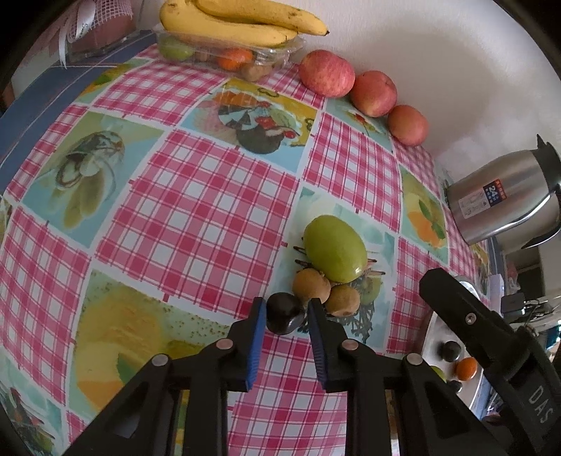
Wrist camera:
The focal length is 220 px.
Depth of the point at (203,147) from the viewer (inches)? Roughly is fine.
approx. 6 in

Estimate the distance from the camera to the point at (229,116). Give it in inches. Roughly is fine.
approx. 7 in

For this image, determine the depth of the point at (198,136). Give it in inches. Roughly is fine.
approx. 6 in

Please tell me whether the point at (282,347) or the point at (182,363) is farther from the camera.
the point at (282,347)

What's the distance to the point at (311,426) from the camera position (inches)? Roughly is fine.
approx. 5 in

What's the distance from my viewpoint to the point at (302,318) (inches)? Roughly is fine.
approx. 5 in

